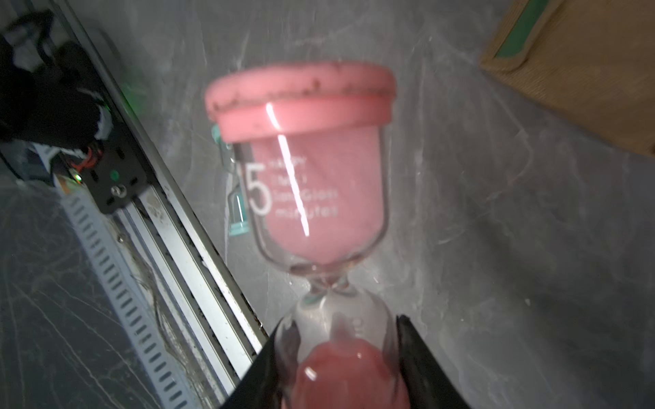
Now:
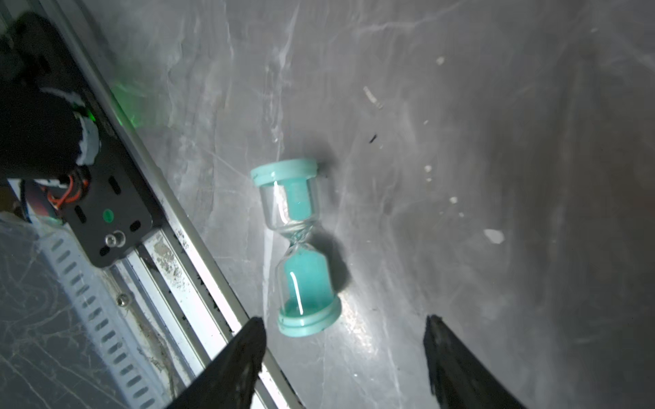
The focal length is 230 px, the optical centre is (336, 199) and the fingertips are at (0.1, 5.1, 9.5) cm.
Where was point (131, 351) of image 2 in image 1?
[125, 277]
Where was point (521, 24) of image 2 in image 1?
[387, 37]
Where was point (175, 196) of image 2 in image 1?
[164, 161]
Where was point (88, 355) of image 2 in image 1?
[92, 284]
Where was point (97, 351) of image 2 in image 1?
[99, 281]
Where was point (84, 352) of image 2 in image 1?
[89, 282]
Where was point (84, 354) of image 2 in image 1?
[89, 284]
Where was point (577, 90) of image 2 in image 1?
[424, 75]
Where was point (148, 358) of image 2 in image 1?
[138, 281]
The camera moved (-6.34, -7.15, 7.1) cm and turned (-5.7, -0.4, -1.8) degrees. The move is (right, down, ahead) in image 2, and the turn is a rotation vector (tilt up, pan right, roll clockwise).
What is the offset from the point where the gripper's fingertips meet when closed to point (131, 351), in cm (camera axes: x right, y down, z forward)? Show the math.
Same point in image 1: (125, 277)
Lens distortion: small
Corrected for the turn = (125, 277) rotated by (5.7, 0.4, 1.8) degrees = (132, 246)
Shift in y = 246 - 351 = -105 px
Pixels from centre = 246 - 199 = 47 px
Depth = (focal length * move down - pixels from centre * move ahead) / shift = (230 * (-7.15) - 47 * 7.1) / (-105) = (-1644.5 - 333.7) / (-105) = -1978.2 / (-105) = 18.8 cm
Right of the camera: about -17.0 cm
Down from the camera: about 11.6 cm
From the fingertips = (right, down, depth) - fingertips = (-17.0, 11.6, 18.8) - (0.1, 5.1, 9.5) = (-17.1, 6.5, 9.3) cm
Between the fingers? no
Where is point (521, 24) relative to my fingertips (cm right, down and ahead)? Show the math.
Same point in image 1: (387, 37)
Lens distortion: small
Corrected for the turn = (387, 37) rotated by (5.7, 0.4, 1.8) degrees = (399, 2)
Shift in x = 399 - 521 = -122 px
Pixels from centre = 399 - 336 = 63 px
Depth = (focal length * move right - pixels from centre * move ahead) / shift = (230 * (-6.34) - 63 * 7.1) / (-122) = (-1458.2 - 447.3) / (-122) = -1905.5 / (-122) = 15.6 cm
Right of the camera: about 12.6 cm
Down from the camera: about -11.2 cm
From the fingertips = (right, down, depth) - fingertips = (12.6, -11.2, 15.6) - (0.1, 5.1, 9.5) = (12.5, -16.3, 6.1) cm
Between the fingers? no
